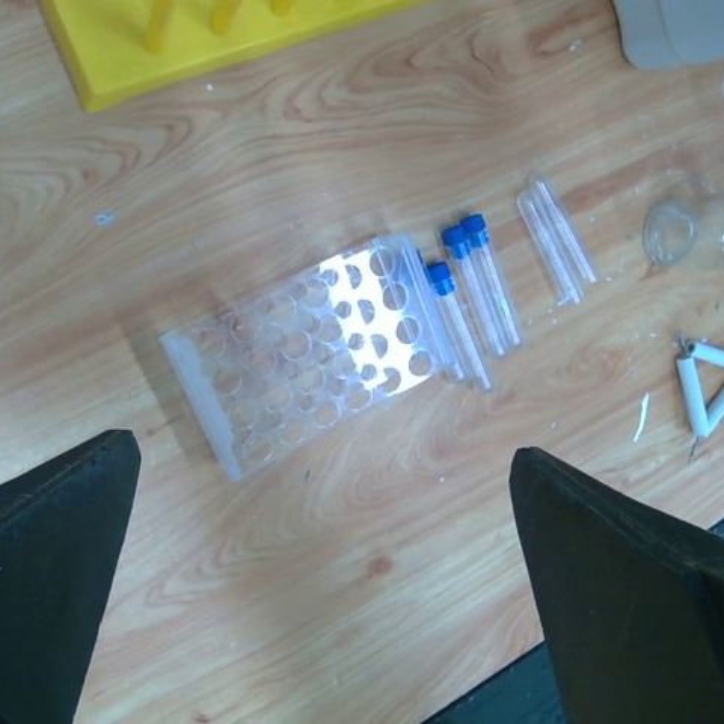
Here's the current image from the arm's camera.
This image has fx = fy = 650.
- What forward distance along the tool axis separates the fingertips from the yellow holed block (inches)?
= 8.4
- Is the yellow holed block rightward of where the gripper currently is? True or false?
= False.
